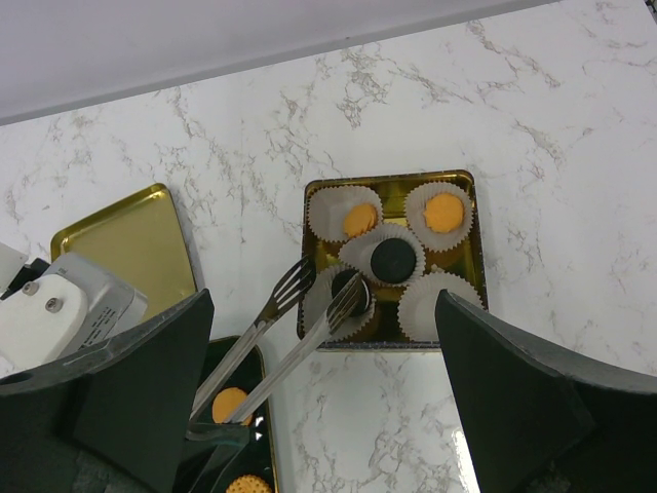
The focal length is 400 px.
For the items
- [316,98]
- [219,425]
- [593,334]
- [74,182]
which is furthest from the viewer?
[74,182]

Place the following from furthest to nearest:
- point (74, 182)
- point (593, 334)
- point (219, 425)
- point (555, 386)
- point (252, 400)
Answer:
point (74, 182) > point (593, 334) > point (252, 400) > point (219, 425) > point (555, 386)

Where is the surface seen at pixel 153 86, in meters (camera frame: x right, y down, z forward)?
(-0.267, -0.248, 0.613)

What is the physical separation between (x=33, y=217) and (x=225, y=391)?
1.298 ft

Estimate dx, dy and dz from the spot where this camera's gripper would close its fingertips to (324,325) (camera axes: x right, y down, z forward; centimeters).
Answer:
(0.1, 3.6, 14.7)

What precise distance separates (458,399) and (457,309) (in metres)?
0.028

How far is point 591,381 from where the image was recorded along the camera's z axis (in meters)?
0.069

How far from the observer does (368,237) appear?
1.359 feet

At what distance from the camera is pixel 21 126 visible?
63.4 cm

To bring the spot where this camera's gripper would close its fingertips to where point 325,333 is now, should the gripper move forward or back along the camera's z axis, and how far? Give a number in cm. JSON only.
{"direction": "forward", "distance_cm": 14.8}

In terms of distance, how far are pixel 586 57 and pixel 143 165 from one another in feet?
1.900

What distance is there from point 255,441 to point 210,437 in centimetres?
16.9

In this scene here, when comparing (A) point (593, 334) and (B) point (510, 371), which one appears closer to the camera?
(B) point (510, 371)

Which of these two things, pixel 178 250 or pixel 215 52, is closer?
pixel 178 250

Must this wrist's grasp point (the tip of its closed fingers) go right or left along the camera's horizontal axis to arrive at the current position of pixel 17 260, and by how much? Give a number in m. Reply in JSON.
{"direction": "left", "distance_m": 0.129}

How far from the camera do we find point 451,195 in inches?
15.96

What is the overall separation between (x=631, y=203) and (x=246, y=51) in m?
0.529

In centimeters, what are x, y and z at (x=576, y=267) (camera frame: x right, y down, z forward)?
(24.4, 2.0, 38.9)

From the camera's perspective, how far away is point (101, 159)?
1.877ft

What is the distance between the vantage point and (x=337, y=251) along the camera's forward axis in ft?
1.395

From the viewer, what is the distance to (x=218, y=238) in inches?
19.06

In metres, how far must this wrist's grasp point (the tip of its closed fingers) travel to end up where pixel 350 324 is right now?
0.242

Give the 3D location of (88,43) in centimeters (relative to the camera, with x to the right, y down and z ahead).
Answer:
(-33.5, -28.6, 55.7)

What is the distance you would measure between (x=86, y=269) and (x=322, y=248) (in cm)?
28.0

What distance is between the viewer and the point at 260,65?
1.909ft

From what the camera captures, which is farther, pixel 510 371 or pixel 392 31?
pixel 392 31

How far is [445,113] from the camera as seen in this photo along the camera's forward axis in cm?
48.2
